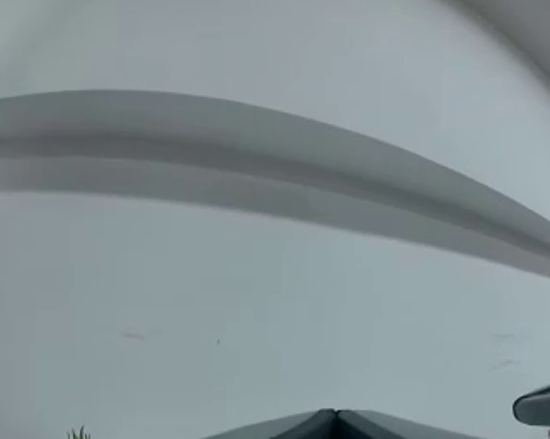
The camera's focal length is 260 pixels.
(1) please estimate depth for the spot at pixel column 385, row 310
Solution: 0.576 meters.
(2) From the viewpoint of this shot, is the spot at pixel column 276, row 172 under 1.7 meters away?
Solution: Yes.
